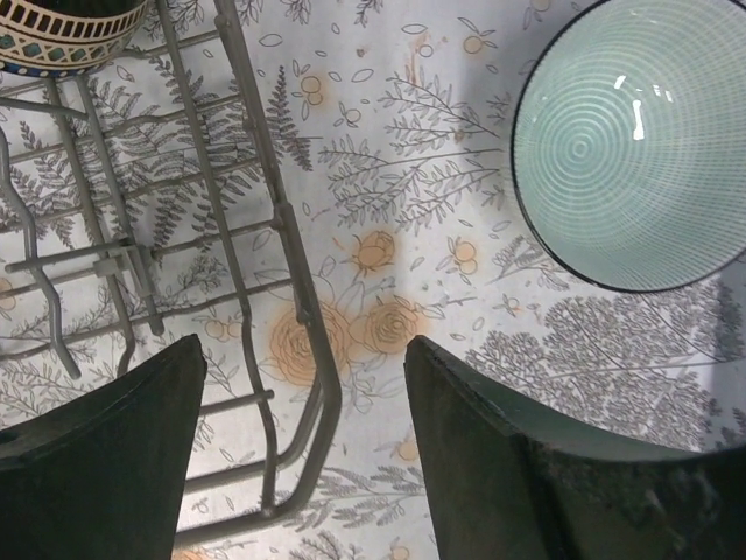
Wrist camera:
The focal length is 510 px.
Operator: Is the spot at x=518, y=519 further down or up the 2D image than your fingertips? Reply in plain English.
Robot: In the 2D image, the spot at x=518, y=519 appears further down.
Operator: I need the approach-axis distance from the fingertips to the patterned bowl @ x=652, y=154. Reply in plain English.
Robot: The patterned bowl @ x=652, y=154 is 110mm ahead.
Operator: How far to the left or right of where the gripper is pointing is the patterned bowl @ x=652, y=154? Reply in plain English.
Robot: Just about 158mm right.
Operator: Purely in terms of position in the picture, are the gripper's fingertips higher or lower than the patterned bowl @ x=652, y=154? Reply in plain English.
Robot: The gripper's fingertips are lower in the picture.
